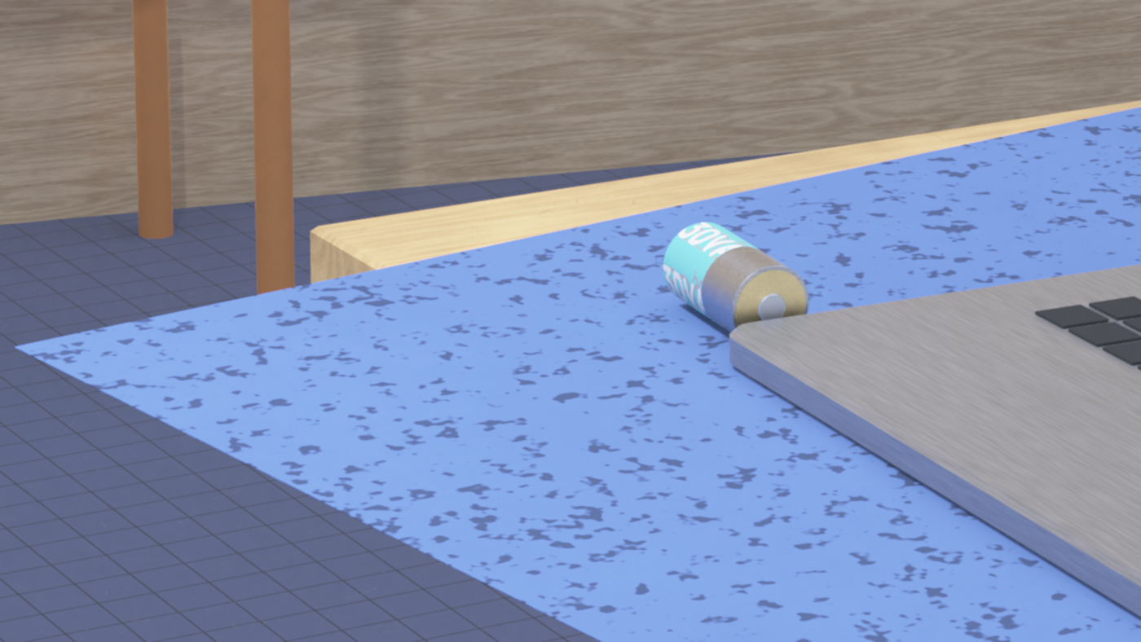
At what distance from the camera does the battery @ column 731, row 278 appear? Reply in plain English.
From where the picture was taken, the battery @ column 731, row 278 is about 136 cm away.
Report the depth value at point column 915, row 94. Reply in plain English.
In camera coordinates, point column 915, row 94 has a depth of 394 cm.
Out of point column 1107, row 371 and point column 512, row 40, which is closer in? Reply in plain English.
In this photo, of point column 1107, row 371 and point column 512, row 40, the one closer to the camera is point column 1107, row 371.
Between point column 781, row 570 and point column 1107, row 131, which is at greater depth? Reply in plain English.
Of point column 781, row 570 and point column 1107, row 131, the one sitting further away is point column 1107, row 131.
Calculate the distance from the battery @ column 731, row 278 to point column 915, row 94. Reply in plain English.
As the crow flies, the battery @ column 731, row 278 to point column 915, row 94 is 260 cm.
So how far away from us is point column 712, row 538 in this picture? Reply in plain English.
The distance from the camera to point column 712, row 538 is 121 cm.
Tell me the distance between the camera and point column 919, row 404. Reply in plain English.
The camera depth at point column 919, row 404 is 128 cm.
